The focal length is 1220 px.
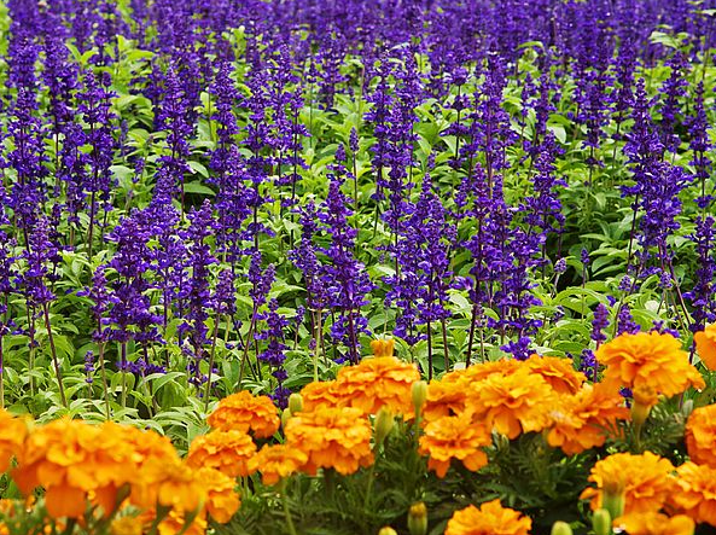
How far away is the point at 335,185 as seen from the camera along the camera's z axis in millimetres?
5167

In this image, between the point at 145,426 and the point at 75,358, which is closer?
the point at 145,426

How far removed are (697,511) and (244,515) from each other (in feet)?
4.12

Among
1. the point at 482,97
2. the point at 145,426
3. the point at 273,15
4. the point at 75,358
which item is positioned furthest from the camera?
the point at 273,15

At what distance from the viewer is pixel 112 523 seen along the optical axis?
2694 mm

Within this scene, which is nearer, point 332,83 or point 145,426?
point 145,426

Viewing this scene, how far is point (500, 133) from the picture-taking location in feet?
25.5

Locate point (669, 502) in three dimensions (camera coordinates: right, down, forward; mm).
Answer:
(771, 583, 3052)

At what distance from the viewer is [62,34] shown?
771 centimetres

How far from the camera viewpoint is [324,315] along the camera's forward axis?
6.07 m

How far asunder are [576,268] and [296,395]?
3565 millimetres

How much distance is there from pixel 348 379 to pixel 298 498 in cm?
37

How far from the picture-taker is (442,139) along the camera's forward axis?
7.91 meters

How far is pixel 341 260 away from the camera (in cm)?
488

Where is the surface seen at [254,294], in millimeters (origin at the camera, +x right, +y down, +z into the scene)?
(-446, 114, 5237)

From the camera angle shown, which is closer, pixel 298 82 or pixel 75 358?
pixel 75 358

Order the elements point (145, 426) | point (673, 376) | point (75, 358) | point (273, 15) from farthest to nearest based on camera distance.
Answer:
point (273, 15)
point (75, 358)
point (145, 426)
point (673, 376)

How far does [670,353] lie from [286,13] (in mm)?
6838

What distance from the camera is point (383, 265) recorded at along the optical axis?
6.23m

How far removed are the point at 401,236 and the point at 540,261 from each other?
0.75m

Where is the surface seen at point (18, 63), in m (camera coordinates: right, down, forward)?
(-1.93, -1.16, 6.92)

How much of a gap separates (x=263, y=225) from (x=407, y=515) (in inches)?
135

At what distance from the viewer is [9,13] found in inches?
388
